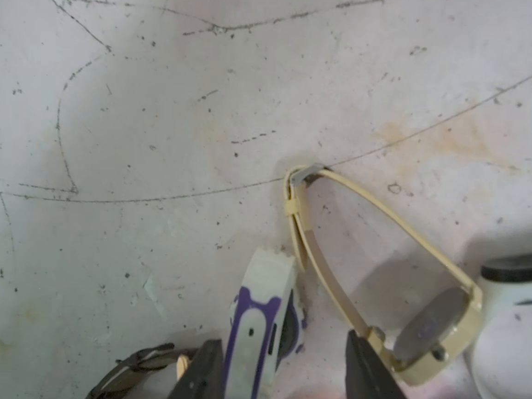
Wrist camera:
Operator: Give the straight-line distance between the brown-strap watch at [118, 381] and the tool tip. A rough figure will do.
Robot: ~10 centimetres
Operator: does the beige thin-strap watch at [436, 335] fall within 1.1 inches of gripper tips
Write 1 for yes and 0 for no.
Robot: 0
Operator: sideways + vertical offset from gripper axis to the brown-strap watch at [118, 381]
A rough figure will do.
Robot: left by 8 centimetres, then down by 5 centimetres
